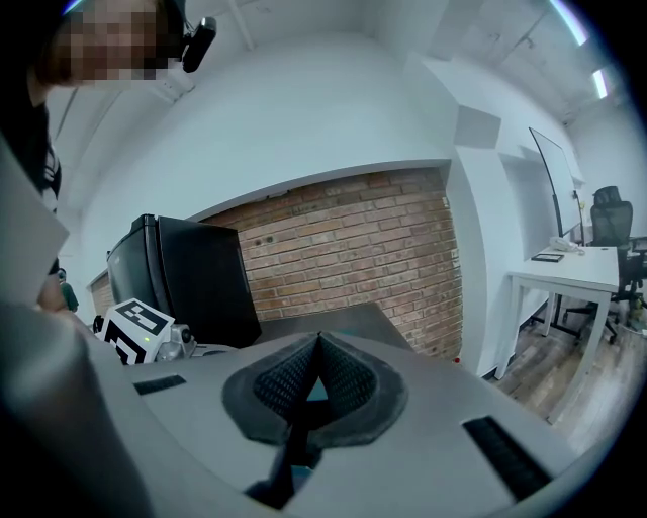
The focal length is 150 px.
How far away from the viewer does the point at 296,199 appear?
0.79 meters

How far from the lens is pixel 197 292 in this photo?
0.34 m

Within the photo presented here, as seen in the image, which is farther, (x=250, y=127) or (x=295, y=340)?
(x=250, y=127)

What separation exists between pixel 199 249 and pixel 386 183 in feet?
2.92

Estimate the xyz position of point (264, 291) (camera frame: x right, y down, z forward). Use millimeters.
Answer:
(-324, 203, 817)

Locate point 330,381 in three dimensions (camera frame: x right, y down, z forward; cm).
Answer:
(0.5, 7.9, 8.0)

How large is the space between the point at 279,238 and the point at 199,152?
2.501 ft

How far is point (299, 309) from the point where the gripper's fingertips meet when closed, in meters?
0.75

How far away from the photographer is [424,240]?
74.9 centimetres

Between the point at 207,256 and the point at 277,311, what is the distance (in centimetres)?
52.0

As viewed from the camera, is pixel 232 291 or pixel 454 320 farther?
pixel 454 320

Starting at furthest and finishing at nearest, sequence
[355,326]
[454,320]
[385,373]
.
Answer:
[454,320]
[355,326]
[385,373]

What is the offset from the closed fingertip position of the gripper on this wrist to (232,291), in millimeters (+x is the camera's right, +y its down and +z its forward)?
(-312, 75, 382)

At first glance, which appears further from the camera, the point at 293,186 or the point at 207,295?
the point at 293,186

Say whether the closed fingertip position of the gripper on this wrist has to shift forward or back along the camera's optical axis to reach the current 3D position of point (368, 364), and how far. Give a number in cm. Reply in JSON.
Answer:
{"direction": "back", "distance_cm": 5.0}

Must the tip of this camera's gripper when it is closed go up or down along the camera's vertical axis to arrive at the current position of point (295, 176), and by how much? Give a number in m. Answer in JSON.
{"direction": "up", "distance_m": 0.416}

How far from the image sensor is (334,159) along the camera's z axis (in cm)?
63.7

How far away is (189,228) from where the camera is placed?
0.35 metres

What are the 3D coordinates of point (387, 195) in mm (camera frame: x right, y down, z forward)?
(355, -325, 758)

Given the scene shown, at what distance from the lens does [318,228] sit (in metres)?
0.79

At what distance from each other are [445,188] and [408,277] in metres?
0.58

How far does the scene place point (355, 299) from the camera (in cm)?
78.2

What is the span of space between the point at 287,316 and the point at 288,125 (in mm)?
1026

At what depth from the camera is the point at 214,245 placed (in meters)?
0.45

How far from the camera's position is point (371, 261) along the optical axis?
772 millimetres

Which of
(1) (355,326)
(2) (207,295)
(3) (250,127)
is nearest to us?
(2) (207,295)

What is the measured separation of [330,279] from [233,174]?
2.454 feet
